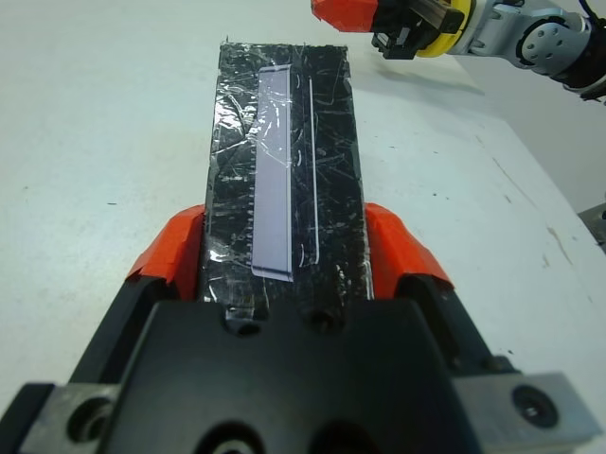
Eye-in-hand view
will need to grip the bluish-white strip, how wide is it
Probably around 0.014 meters.
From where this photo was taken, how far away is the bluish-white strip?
About 0.112 meters from the camera.
